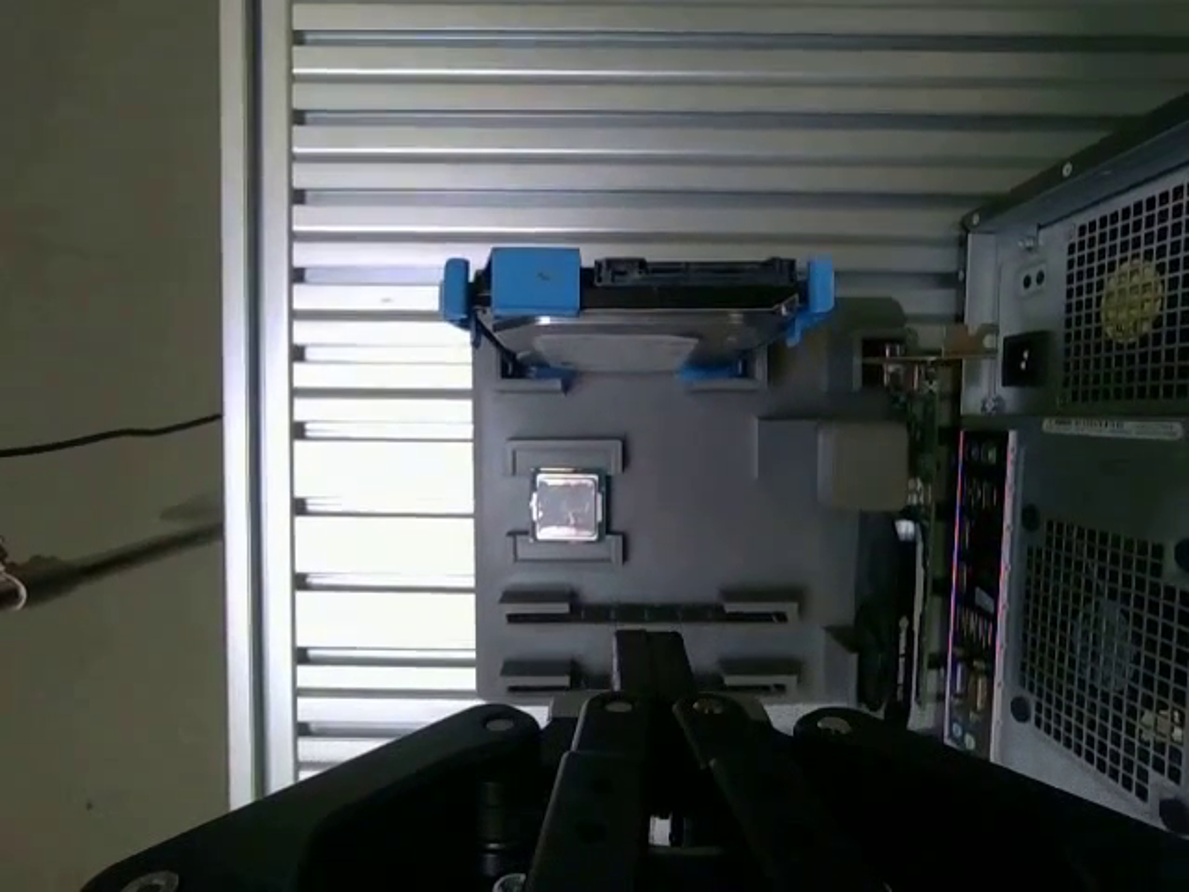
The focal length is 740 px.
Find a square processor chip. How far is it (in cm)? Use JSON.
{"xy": [567, 497], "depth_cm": 35.9}
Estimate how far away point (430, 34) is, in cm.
36.9
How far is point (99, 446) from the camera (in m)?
1.18
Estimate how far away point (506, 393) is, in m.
0.37
